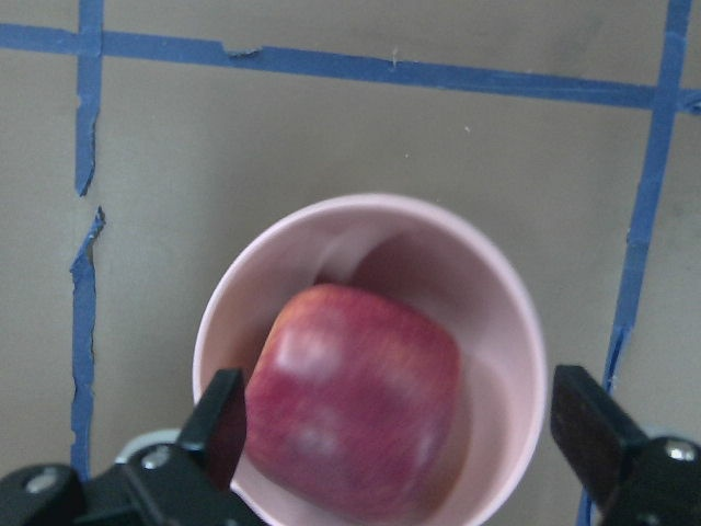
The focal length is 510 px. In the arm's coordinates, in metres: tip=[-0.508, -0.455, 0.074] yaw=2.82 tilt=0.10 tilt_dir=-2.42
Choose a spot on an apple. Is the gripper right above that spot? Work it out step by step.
Apple: at (352, 389)
Where the gripper would land: (393, 375)
Offset right in the image ≈ -0.013 m
Offset up in the image ≈ -0.004 m
Image right, in the arm's axes = (cos(yaw), sin(yaw)) = (cos(2.82), sin(2.82)) = (-0.949, 0.316)
Image up, in the arm's axes = (-sin(yaw), cos(yaw)) = (-0.316, -0.949)
Move = offset right × image right + offset up × image up = -0.013 × (-0.949, 0.316) + (-0.004) × (-0.316, -0.949) = (0.014, 0.000) m
Target = tip + move = (-0.508, -0.455) + (0.014, 0.000) = (-0.494, -0.455) m
Distance to move = √(0.014² + 0.000²) = 0.014 m
Lined up (within 0.02 m)? 0.014 < 0.02, so yes
